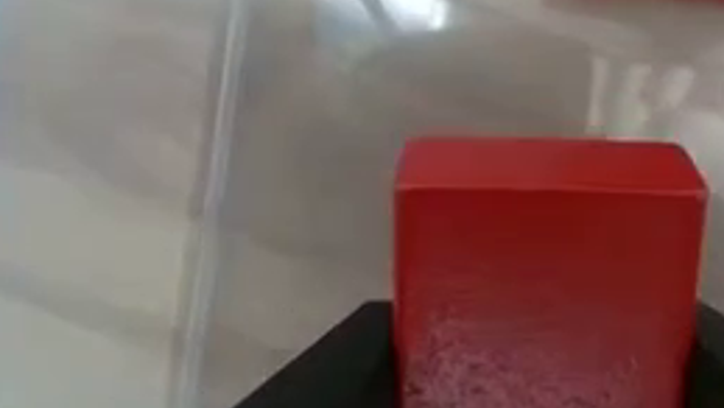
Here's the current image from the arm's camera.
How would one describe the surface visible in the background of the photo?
A shiny, pale grey surface
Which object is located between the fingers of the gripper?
A red block
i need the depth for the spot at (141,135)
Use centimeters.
13.1 cm
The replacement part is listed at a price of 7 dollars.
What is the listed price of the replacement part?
7 dollars
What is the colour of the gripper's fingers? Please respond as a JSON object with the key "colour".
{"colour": "black"}
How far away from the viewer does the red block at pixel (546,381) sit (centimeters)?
9.2 cm
